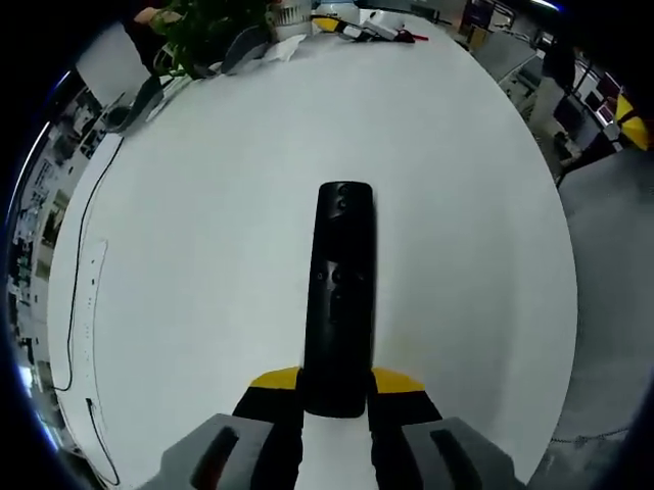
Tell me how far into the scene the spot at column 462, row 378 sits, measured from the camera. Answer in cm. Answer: 11.6 centimeters
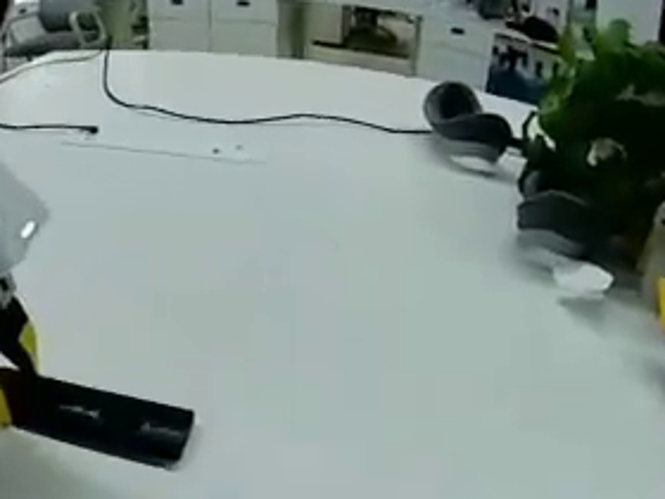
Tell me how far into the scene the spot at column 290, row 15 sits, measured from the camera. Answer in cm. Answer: 240.7 centimeters
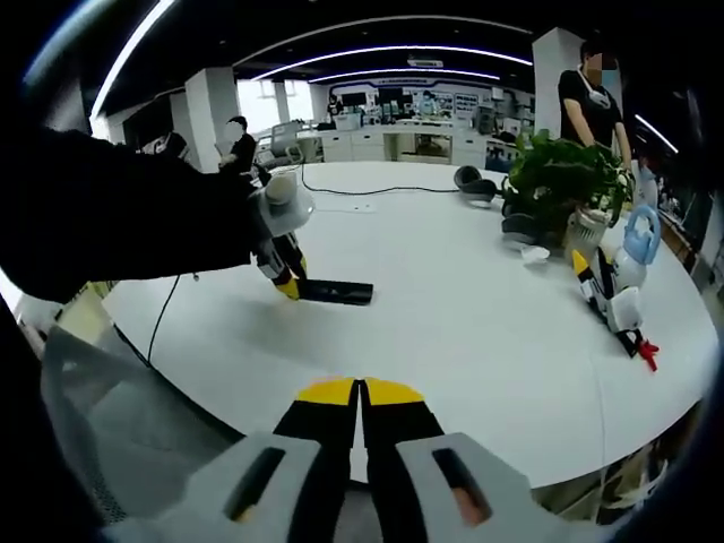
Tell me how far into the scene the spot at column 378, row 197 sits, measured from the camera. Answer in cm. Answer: 72.6 centimeters
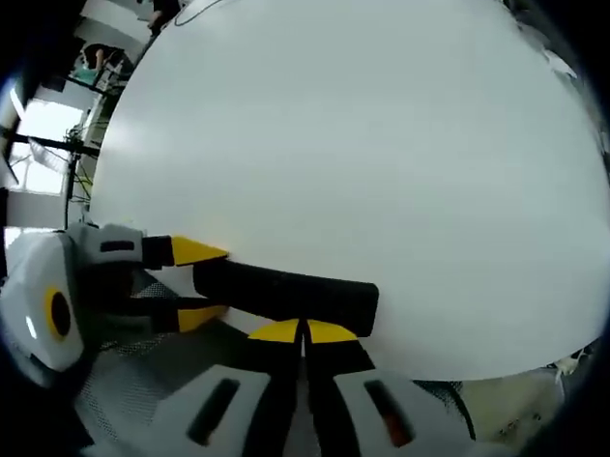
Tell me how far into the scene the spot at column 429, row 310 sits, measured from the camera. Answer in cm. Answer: 11.2 centimeters
